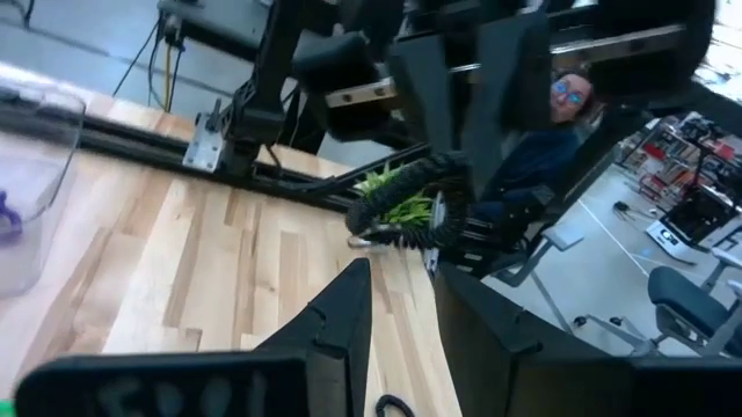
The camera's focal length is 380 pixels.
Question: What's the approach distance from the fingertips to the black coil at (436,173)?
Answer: 1 inch

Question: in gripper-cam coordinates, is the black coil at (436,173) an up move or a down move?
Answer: up

